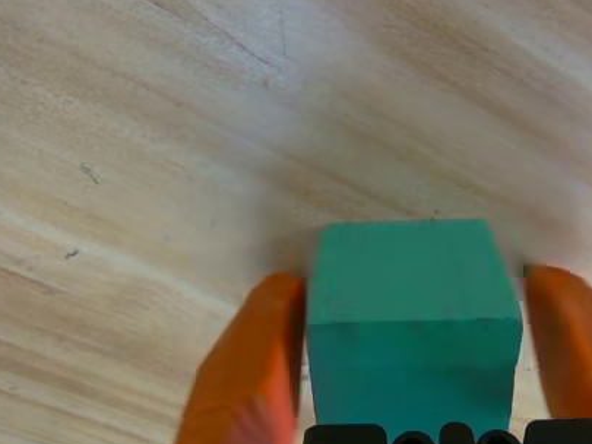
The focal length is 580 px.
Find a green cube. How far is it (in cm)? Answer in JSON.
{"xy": [414, 330], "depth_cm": 10.7}
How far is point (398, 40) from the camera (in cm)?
11.9
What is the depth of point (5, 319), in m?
0.153
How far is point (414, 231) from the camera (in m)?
0.135
